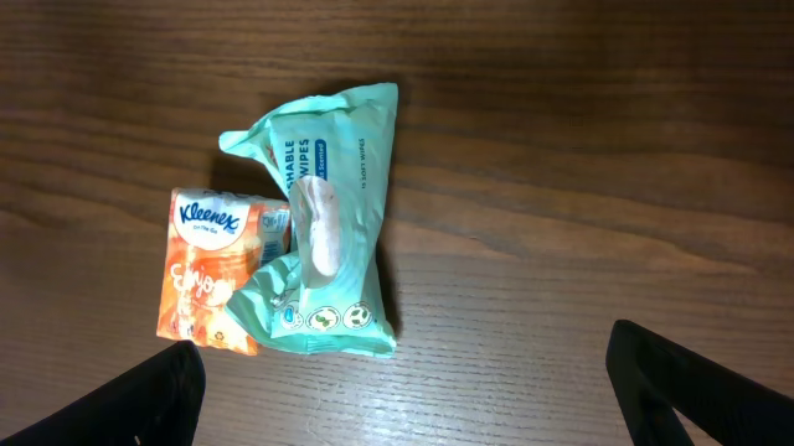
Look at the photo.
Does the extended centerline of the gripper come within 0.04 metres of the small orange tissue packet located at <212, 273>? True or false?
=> False.
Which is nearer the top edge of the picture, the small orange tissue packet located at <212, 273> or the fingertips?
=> The small orange tissue packet located at <212, 273>.
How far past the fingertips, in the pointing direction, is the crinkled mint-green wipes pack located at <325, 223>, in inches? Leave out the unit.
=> 3.1
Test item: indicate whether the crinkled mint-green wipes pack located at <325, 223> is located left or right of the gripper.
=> left
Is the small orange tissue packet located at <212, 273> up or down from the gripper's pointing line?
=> down
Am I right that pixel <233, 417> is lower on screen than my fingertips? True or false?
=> True.
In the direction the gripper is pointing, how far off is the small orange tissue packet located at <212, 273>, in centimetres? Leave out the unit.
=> 8.2
